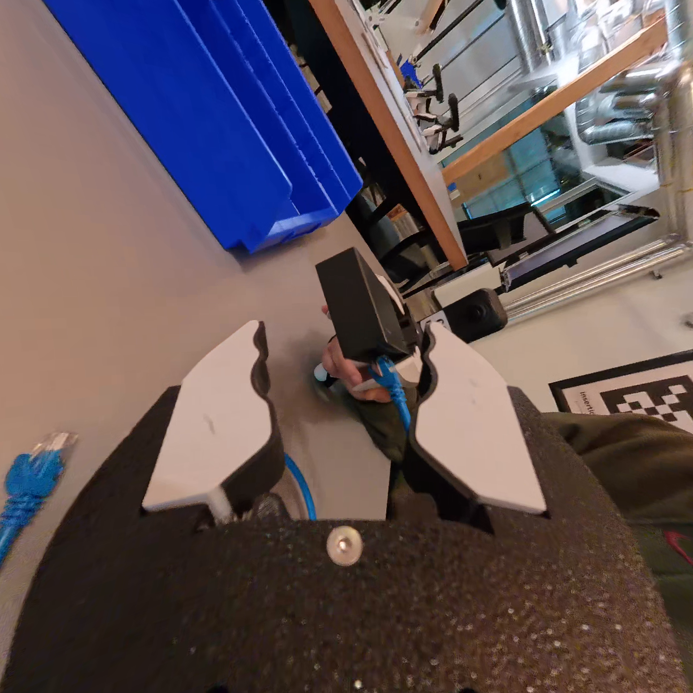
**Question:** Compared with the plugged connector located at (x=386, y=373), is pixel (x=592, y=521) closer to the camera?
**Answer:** yes

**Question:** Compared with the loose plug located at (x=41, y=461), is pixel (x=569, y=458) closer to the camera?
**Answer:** yes

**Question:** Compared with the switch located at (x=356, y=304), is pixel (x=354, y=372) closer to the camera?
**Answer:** no

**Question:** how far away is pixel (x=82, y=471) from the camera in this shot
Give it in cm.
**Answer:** 15 cm

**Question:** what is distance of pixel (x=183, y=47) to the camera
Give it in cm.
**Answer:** 21 cm

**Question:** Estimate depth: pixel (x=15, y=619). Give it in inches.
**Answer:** 5 in

